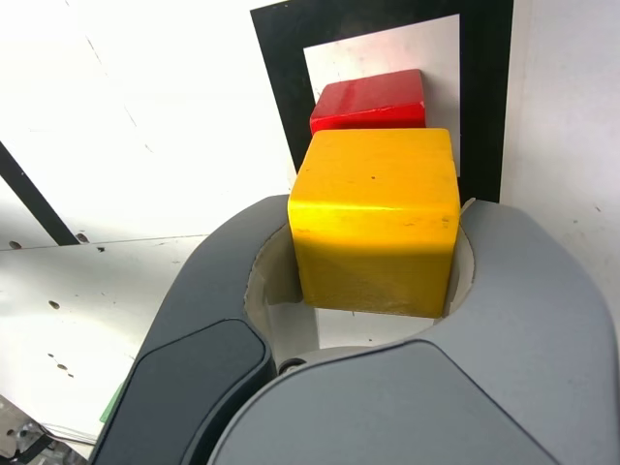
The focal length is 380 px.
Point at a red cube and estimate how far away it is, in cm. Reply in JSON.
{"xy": [369, 101], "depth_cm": 13.5}
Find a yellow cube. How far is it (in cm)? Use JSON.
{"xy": [375, 218], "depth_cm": 9.0}
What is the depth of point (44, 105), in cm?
19.8
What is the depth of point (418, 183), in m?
0.09
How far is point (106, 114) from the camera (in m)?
0.20
